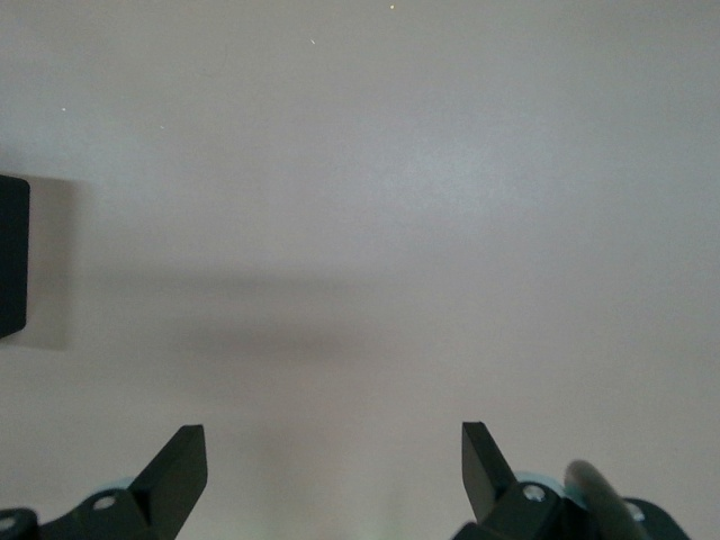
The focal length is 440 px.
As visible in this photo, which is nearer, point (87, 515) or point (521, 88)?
point (87, 515)

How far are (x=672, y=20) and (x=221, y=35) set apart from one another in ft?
1.996

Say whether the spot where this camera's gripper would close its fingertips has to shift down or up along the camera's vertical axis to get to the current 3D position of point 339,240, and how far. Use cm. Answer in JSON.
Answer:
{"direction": "up", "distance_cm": 10.5}

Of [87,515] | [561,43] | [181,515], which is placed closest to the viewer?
[87,515]

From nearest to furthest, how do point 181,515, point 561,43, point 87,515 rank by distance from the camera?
1. point 87,515
2. point 181,515
3. point 561,43

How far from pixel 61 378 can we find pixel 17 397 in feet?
0.251

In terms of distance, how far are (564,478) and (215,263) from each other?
613mm

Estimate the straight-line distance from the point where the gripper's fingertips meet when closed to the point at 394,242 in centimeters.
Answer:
47.2

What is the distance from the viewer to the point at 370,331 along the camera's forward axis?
2.091 ft

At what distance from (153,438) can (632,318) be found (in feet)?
2.424

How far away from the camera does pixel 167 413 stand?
2.158 feet

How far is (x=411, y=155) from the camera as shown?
60.7 centimetres

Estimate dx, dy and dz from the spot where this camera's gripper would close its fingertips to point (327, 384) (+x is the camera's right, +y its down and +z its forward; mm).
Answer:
(-41, 108, 484)

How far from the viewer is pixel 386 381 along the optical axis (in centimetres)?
64.6

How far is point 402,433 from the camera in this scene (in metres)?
0.656

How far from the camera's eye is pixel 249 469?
667mm

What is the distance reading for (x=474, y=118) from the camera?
1.966 feet

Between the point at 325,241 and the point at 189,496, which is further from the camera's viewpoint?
the point at 325,241

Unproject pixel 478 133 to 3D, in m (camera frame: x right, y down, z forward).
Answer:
(0.160, -0.192, 0.601)

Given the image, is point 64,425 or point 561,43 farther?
point 64,425

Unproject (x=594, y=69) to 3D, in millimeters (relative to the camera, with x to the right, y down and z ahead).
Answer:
(316, -276, 588)

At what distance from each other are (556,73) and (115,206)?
64.6 cm

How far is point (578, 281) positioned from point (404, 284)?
0.251m

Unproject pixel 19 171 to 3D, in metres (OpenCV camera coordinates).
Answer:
(-0.490, -0.143, 0.616)

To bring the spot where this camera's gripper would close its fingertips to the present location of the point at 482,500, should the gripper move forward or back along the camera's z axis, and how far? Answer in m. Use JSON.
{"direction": "back", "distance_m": 0.033}

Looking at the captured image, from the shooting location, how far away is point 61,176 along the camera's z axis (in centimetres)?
61.7

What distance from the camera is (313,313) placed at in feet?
2.084
